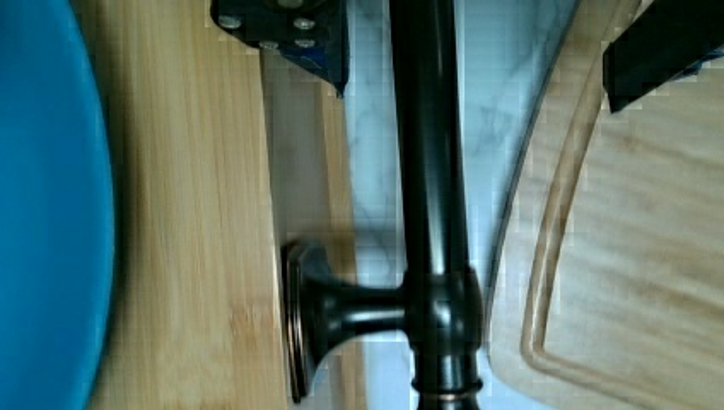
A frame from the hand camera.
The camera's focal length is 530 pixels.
Tell me how far into the scene the spot at x=139, y=149 sits, measured from the camera. Roughly is fine.
roughly 0.14 m
Is the spot at x=422, y=45 further back in the scene than the spot at x=116, y=70? Reply YES or NO.
YES
Camera-to-spot at x=439, y=258 range? Roughly is fine.
roughly 0.18 m
does the spot at x=412, y=96 sit closer to the lens than the spot at x=122, y=142 does
Reply YES or NO.
NO
Please give distance of the spot at x=139, y=149 from the spot at x=116, y=70. Roughly is fine.
roughly 0.02 m
From where this photo was taken, how far away is the spot at x=306, y=371? Roughly is fine.
roughly 0.17 m
